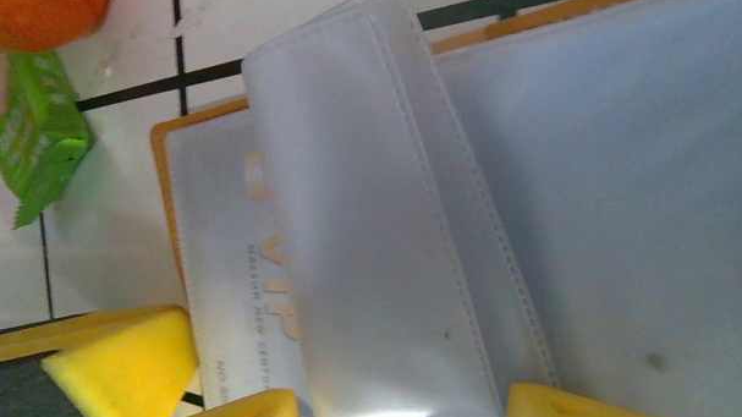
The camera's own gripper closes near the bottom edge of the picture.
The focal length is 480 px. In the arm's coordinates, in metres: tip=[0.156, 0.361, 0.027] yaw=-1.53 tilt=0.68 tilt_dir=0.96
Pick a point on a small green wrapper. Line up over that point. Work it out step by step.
Small green wrapper: at (43, 144)
Where the gripper would land: (401, 413)
Offset right in the picture ≈ -0.137 m
Offset up in the picture ≈ 0.063 m
Picture right, in the arm's axes = (cos(yaw), sin(yaw)) = (cos(-1.53), sin(-1.53)) = (0.041, -0.999)
Picture up, in the arm's axes = (-sin(yaw), cos(yaw)) = (0.999, 0.041)
Move = offset right × picture right + offset up × picture up = -0.137 × (0.041, -0.999) + 0.063 × (0.999, 0.041) = (0.057, 0.139) m
Goal = tip + move = (0.156, 0.361) + (0.057, 0.139) = (0.213, 0.500) m
Distance to move = √(0.057² + 0.139²) = 0.150 m
Lined up before moving (within 0.02 m)? 0.150 ≥ 0.02, so no
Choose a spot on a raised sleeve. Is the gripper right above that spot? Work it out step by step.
Raised sleeve: at (391, 278)
Where the gripper would land: (401, 413)
Offset right in the picture ≈ 0.000 m
Offset up in the picture ≈ 0.027 m
Picture right, in the arm's axes = (cos(yaw), sin(yaw)) = (cos(-1.53), sin(-1.53)) = (0.041, -0.999)
Picture up, in the arm's axes = (-sin(yaw), cos(yaw)) = (0.999, 0.041)
Move = offset right × picture right + offset up × picture up = 0.000 × (0.041, -0.999) + 0.027 × (0.999, 0.041) = (0.027, 0.001) m
Goal = tip + move = (0.156, 0.361) + (0.027, 0.001) = (0.183, 0.362) m
Distance to move = √(0.027² + 0.001²) = 0.027 m
Lined up (within 0.02 m)? 0.027 ≥ 0.02, so no
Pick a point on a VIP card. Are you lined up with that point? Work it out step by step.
VIP card: at (245, 290)
Where the gripper would land: (401, 413)
Offset right in the picture ≈ -0.046 m
Offset up in the picture ≈ 0.020 m
Picture right, in the arm's axes = (cos(yaw), sin(yaw)) = (cos(-1.53), sin(-1.53)) = (0.041, -0.999)
Picture up, in the arm's axes = (-sin(yaw), cos(yaw)) = (0.999, 0.041)
Move = offset right × picture right + offset up × picture up = -0.046 × (0.041, -0.999) + 0.020 × (0.999, 0.041) = (0.018, 0.047) m
Goal = tip + move = (0.156, 0.361) + (0.018, 0.047) = (0.174, 0.408) m
Distance to move = √(0.018² + 0.047²) = 0.050 m
Lined up (within 0.02 m)? 0.050 ≥ 0.02, so no
